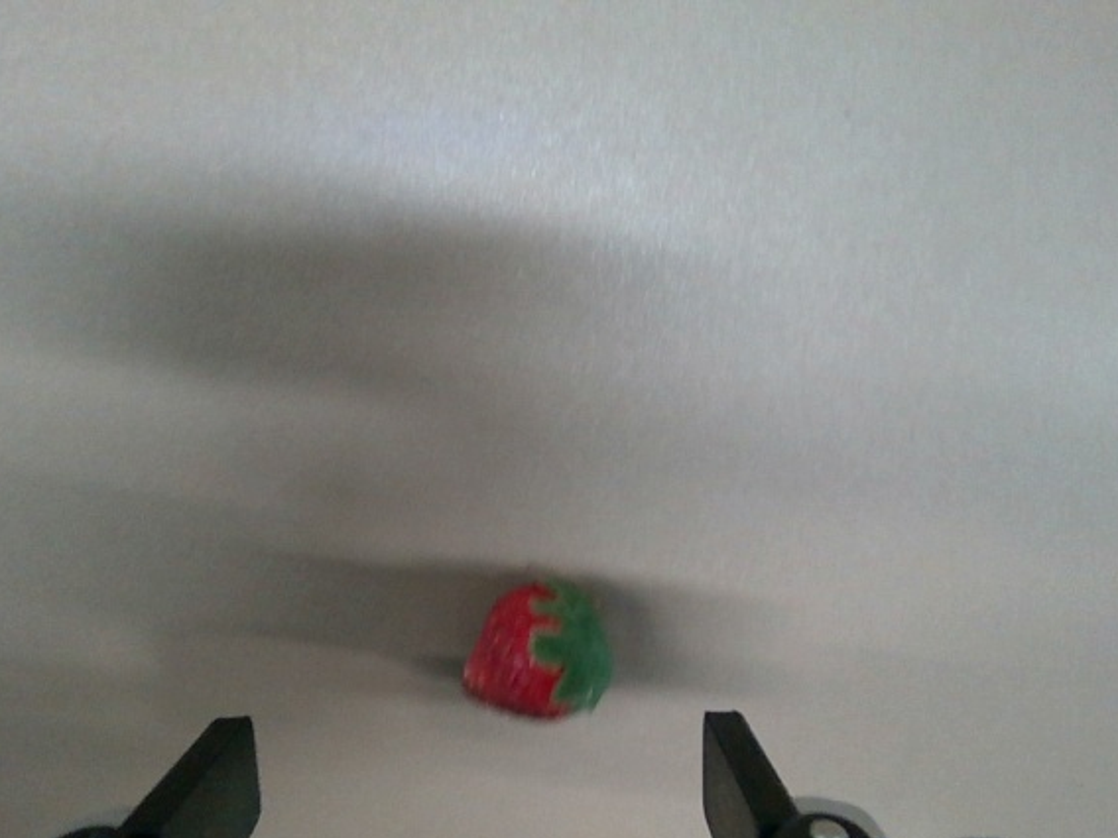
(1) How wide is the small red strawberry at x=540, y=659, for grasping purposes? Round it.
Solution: Around 3 cm, I'd say.
